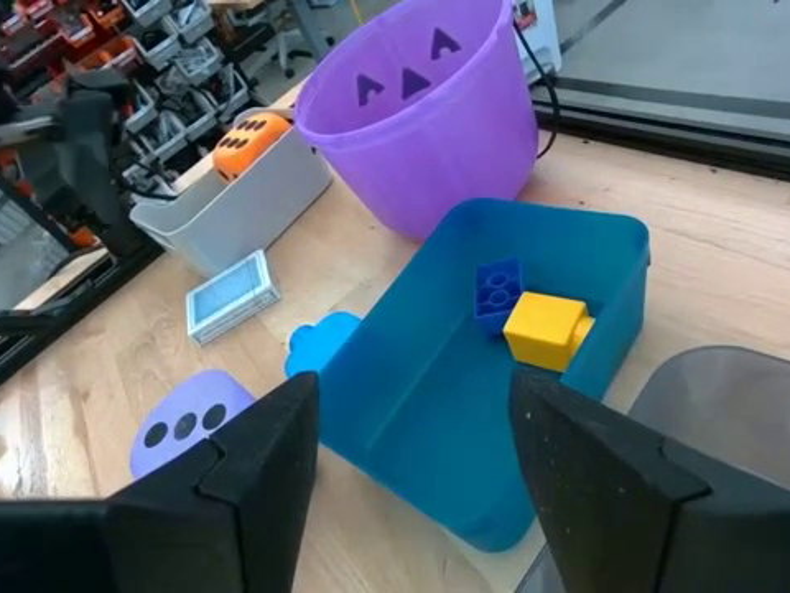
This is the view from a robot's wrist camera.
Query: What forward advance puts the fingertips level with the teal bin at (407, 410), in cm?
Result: 19.8 cm.
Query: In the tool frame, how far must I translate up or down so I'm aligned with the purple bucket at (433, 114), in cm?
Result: Up 4.8 cm.
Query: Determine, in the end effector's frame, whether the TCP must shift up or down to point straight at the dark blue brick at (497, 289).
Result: Down.
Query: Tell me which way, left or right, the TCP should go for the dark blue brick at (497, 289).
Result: Right.
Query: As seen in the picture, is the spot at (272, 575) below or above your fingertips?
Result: Below.
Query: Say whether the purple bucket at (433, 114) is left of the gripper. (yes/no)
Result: No.
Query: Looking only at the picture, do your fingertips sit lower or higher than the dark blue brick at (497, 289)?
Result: Lower.
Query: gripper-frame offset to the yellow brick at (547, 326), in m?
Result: Right 0.094 m, down 0.064 m, forward 0.179 m.
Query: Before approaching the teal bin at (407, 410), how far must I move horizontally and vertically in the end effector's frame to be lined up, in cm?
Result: Right 1.8 cm, down 13.1 cm.
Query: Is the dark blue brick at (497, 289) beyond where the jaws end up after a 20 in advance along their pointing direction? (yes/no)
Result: No.
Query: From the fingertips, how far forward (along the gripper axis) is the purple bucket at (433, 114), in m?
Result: 0.255 m.
